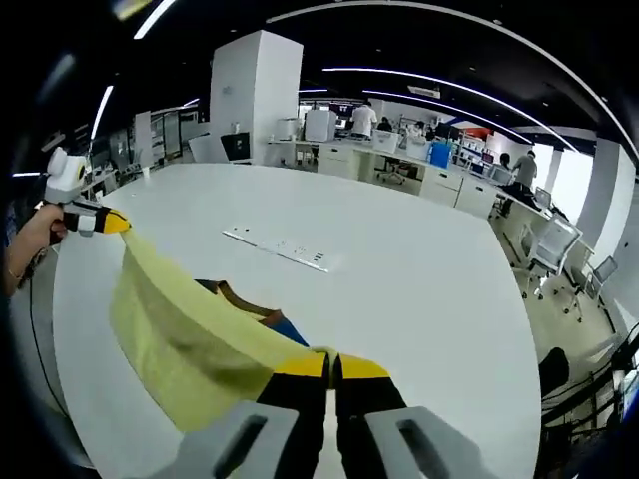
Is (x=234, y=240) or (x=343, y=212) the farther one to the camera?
(x=343, y=212)

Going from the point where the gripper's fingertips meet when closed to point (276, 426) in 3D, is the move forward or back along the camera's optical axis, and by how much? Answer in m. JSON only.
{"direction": "back", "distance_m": 0.079}

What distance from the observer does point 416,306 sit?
1.062 ft

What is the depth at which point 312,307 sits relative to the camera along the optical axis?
0.31 metres

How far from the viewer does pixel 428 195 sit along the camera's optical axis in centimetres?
189.2

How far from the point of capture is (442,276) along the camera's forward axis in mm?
392

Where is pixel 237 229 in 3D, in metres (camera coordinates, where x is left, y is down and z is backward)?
(0.227, -0.067, -0.485)

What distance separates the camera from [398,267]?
1.335 feet

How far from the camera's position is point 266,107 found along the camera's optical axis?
221.5cm

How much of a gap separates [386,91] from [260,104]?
15.298 feet

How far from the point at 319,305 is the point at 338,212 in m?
0.35

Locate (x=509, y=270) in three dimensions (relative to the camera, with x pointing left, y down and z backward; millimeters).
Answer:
(-503, 41, -426)

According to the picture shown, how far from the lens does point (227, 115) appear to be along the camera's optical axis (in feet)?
7.24

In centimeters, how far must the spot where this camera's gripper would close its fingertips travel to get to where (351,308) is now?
19.1

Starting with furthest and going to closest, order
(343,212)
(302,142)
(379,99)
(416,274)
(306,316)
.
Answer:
(379,99), (302,142), (343,212), (416,274), (306,316)

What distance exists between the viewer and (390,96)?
15.512ft

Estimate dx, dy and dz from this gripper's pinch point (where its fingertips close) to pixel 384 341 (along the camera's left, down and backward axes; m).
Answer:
(-0.066, 0.063, -0.140)

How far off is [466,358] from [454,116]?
22.222 ft

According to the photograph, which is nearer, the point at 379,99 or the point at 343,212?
the point at 343,212

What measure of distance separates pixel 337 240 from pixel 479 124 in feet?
22.38

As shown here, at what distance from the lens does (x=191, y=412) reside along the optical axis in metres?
0.14

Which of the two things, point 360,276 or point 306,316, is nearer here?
point 306,316

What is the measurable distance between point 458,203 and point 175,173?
8.086 feet

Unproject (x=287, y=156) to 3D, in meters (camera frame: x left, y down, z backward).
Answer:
(0.597, -1.430, -2.726)

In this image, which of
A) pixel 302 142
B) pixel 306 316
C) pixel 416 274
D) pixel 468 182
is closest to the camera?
pixel 306 316

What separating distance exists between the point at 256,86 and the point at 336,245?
2.76 meters

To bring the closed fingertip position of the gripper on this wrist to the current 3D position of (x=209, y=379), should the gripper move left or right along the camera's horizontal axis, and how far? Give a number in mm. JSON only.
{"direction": "left", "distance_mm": 142}
